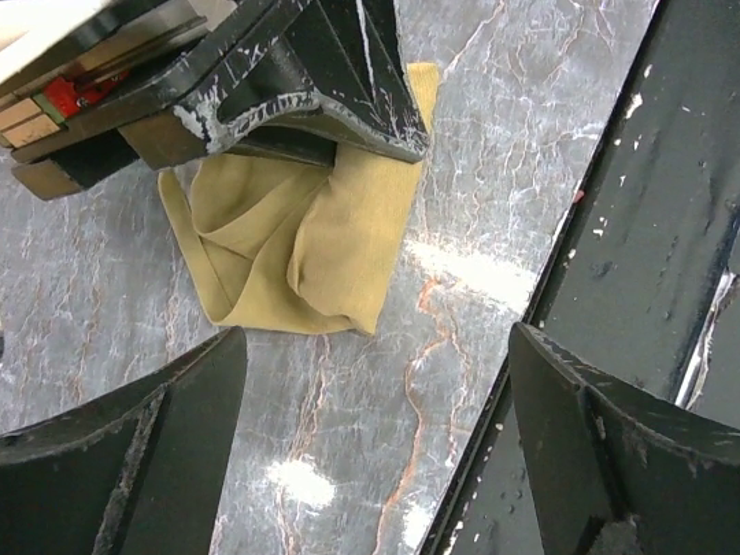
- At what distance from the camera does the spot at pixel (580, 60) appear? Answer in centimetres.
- That's 23 centimetres.
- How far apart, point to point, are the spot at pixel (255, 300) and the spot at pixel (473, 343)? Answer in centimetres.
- The distance is about 9 centimetres.
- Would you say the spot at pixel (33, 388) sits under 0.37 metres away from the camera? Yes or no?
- Yes
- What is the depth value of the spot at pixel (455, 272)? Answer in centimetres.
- 22 centimetres from the camera.
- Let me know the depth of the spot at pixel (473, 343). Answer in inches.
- Around 9 inches.
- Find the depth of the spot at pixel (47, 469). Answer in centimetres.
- 6 centimetres, roughly.
